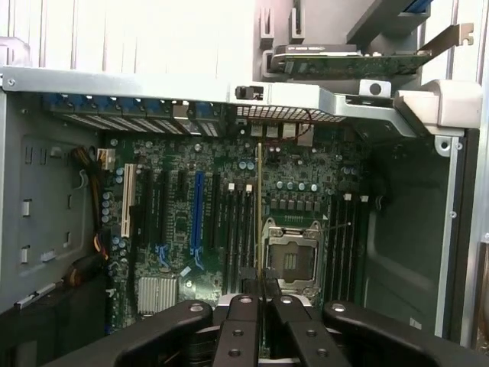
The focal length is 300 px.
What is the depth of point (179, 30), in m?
0.374
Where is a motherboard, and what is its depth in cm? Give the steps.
Pixel: (182, 196)
Edge pixels: (109, 232), (355, 226)
Size in the image = sqrt((355 - 109)^2 + (232 - 226)^2) = 246 px
Actual size ≈ 29.6 cm
Distance = focal length * actual size / size in the image = 300 * 29.6 / 246 = 36.1 cm
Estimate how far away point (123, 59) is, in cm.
37.4
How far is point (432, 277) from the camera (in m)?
0.246
